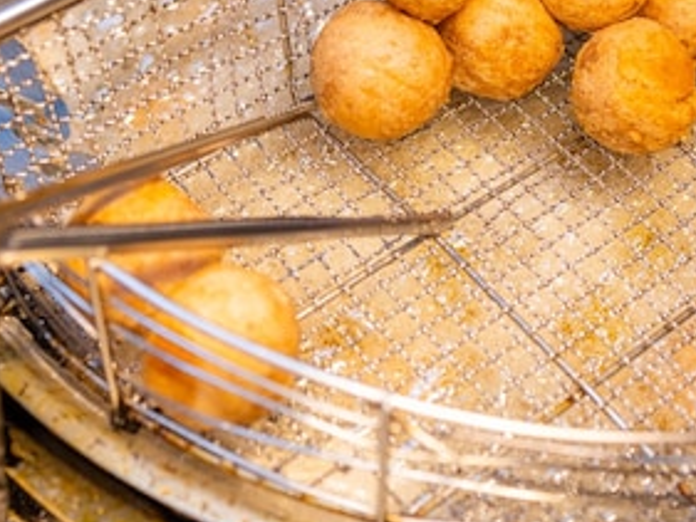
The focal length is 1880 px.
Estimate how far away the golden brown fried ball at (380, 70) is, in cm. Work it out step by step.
Endpoints: (309, 72), (453, 72)
Actual size: about 5.6 cm
Apparent size = 453 - 309 = 144 px
Distance from the camera = focal length * actual size / apparent size = 1880 * 5.6 / 144 = 73.1 cm
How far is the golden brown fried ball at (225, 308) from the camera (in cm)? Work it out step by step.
Endpoints: (228, 261), (228, 422)
Actual size: about 5.6 cm
Apparent size = 422 - 261 = 161 px
Distance from the camera = focal length * actual size / apparent size = 1880 * 5.6 / 161 = 65.4 cm
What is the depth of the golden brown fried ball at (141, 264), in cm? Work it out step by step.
Endpoints: (109, 258), (205, 217)
Actual size: about 3.7 cm
Apparent size = sqrt((205 - 109)^2 + (258 - 217)^2) = 104 px
Distance from the camera = focal length * actual size / apparent size = 1880 * 3.7 / 104 = 66.9 cm
